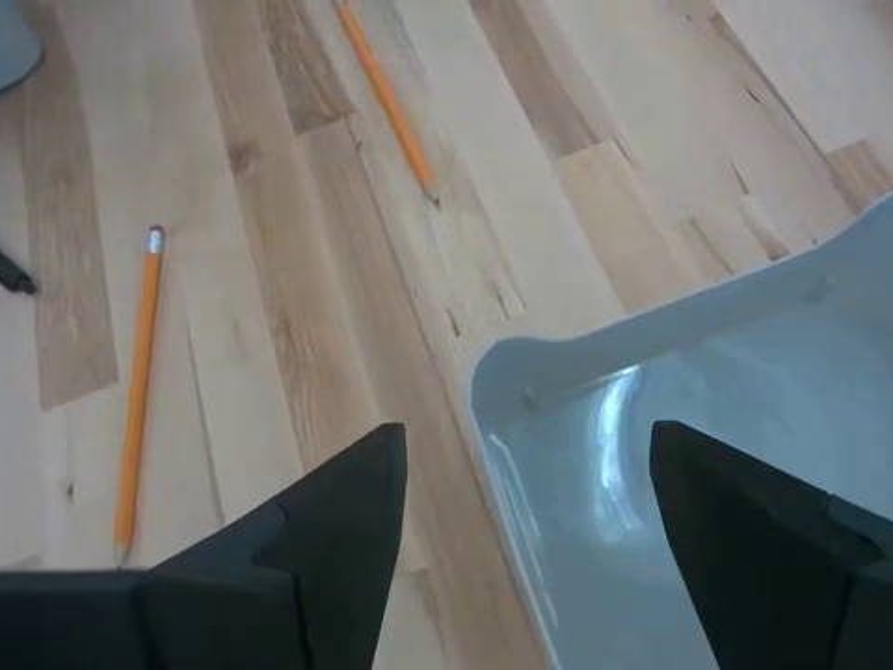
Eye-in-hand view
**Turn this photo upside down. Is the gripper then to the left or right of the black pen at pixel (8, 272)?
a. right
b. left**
b

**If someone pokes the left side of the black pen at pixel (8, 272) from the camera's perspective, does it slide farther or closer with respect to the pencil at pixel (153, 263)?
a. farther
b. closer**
b

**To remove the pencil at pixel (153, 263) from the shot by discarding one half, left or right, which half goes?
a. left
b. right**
a

